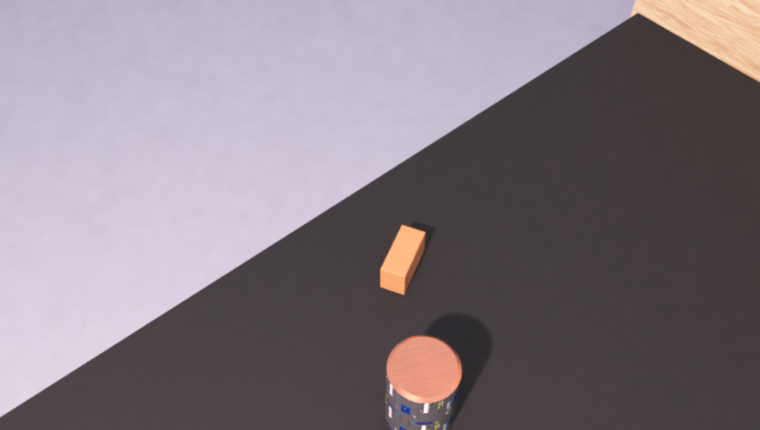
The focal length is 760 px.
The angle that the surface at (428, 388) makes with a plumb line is 90°.
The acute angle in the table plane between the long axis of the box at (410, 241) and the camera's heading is 21°.
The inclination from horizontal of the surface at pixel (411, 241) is 0°.
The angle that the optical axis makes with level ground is 51°.
